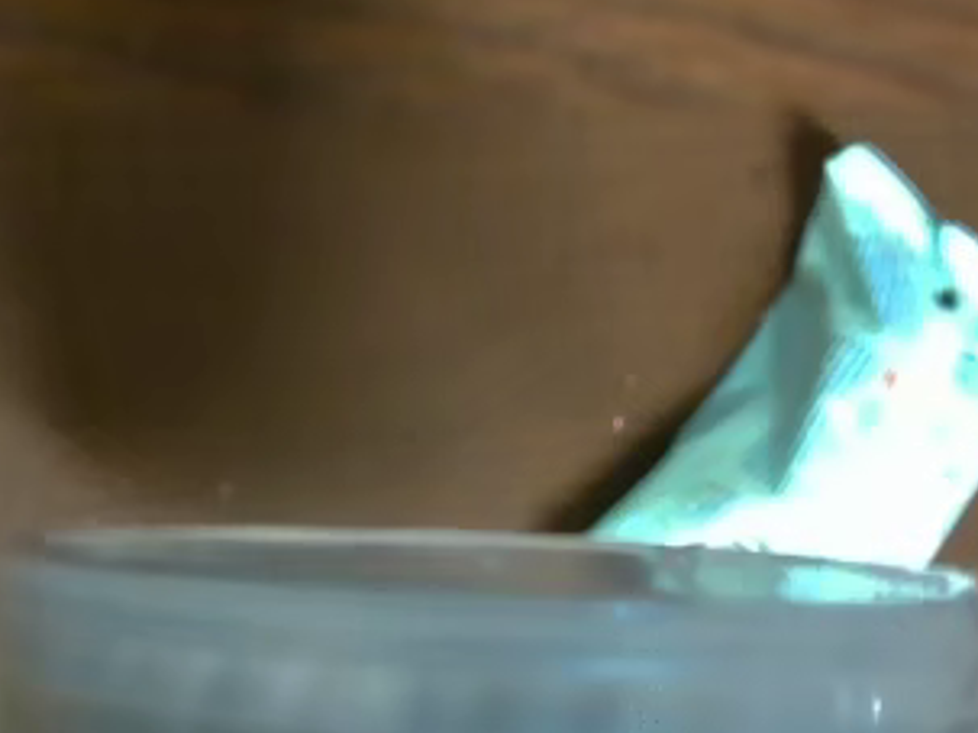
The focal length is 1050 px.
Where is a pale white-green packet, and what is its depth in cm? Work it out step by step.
Location: (856, 424)
Endpoints: (747, 349), (973, 493)
Apparent size = √((973 - 747)² + (493 - 349)²) = 268 px
Real size ≈ 6.6 cm
Depth = focal length × real size / apparent size = 1050 × 6.6 / 268 = 25.9 cm
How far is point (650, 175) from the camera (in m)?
0.257
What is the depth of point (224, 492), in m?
0.231
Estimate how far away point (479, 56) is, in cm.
24.3
